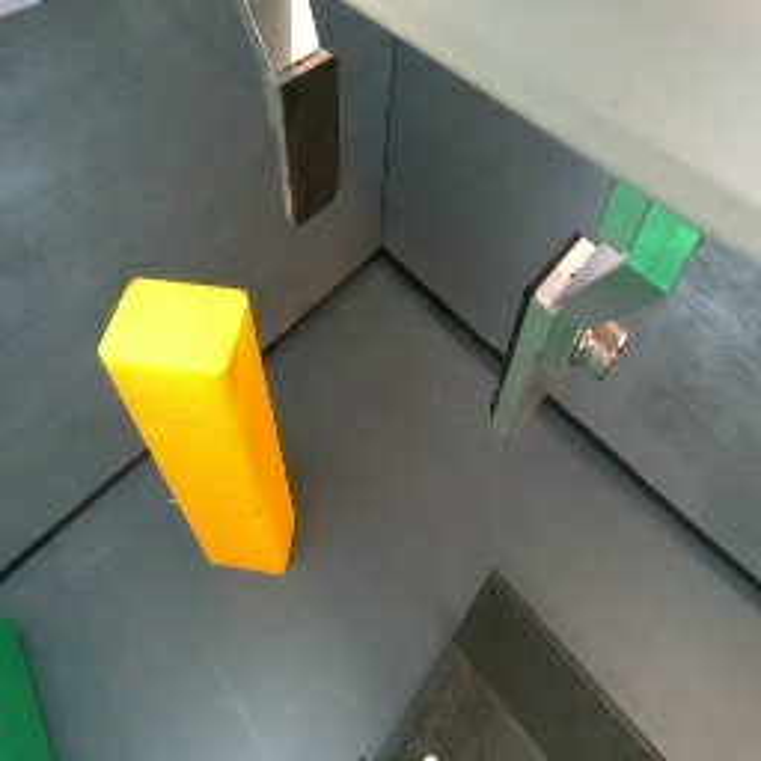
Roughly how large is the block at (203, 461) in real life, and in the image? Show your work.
Actual size ≈ 14.3 cm
Opposite edges: (164, 280), (225, 562)
Size in pixels = sqrt((225 - 164)^2 + (562 - 280)^2) = 289 px
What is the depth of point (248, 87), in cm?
34.3
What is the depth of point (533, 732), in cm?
23.9
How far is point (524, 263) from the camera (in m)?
0.34
